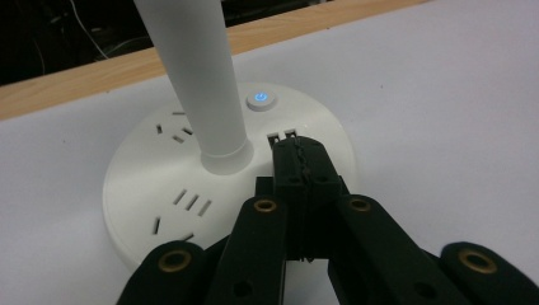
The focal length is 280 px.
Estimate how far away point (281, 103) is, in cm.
14.8
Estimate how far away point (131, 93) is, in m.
0.216
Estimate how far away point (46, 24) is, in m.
1.130
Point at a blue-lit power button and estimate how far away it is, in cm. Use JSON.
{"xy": [259, 99], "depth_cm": 14.8}
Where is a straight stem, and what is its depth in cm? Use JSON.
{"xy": [196, 75], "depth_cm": 8.6}
